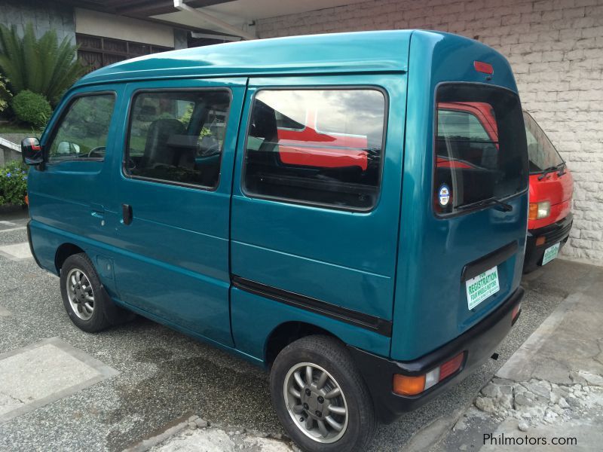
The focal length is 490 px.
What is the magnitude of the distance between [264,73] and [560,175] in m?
3.67

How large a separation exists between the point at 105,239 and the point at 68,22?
9.32 meters

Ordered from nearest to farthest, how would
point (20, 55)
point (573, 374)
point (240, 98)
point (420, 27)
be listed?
point (240, 98) < point (573, 374) < point (420, 27) < point (20, 55)

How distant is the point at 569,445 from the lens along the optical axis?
8.73 ft

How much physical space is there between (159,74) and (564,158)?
5.10 m

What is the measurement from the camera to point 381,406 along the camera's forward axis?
225cm

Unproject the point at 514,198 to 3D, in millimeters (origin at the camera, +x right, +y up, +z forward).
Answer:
(1218, 157, 2797)

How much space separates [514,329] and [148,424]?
9.86 feet

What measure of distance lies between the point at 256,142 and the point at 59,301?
10.1 ft

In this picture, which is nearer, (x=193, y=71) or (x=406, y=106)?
(x=406, y=106)

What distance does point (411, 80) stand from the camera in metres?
2.05

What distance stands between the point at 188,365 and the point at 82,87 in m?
2.26

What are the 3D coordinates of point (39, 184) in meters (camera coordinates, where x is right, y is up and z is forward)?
(-2.17, 0.34, 4.05)

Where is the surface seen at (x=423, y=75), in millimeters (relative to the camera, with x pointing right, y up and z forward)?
(513, 630, 2047)

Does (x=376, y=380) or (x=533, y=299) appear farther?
(x=533, y=299)

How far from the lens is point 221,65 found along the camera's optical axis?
2.74 m

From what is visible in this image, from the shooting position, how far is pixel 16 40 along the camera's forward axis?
31.4ft

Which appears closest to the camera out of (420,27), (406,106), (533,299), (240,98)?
(406,106)

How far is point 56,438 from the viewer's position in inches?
103

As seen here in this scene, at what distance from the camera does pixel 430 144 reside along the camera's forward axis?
6.71 ft

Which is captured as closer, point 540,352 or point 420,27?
point 540,352

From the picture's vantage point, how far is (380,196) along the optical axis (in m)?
2.11

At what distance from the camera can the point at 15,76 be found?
9594 mm
